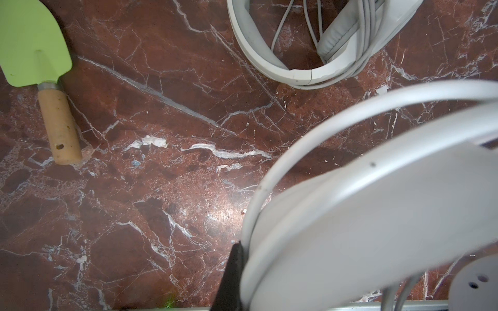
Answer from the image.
Should a gripper that must stay clear of the white headset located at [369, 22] avoid moving left from the wooden handle, as seen by the camera? no
If this photo were rotated 360 degrees, which side would the green trowel be on, left or right? left
If a robot that mixes up left and right were told to grab the one on the right in this view, which of the green trowel or the white headset would it grab? the green trowel
If an object at the centre and the wooden handle were listed from right to left, would the wooden handle be listed before or after the centre object? after
